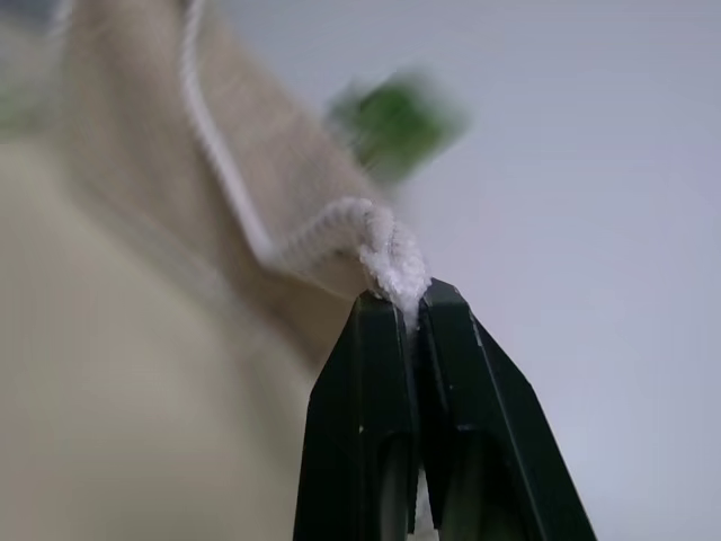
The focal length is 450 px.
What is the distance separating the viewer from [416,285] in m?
0.081

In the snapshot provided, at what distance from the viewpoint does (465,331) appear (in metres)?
0.071

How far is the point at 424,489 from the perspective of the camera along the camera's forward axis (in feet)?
0.222

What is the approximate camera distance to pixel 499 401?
0.063 meters

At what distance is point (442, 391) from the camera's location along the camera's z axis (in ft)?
0.210

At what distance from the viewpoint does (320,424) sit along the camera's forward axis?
2.46 inches

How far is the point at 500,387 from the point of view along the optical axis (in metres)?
0.065

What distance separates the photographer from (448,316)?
0.244 feet

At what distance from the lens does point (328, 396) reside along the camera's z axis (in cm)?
6.5

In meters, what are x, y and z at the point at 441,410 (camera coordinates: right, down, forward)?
(0.012, 0.020, 0.063)
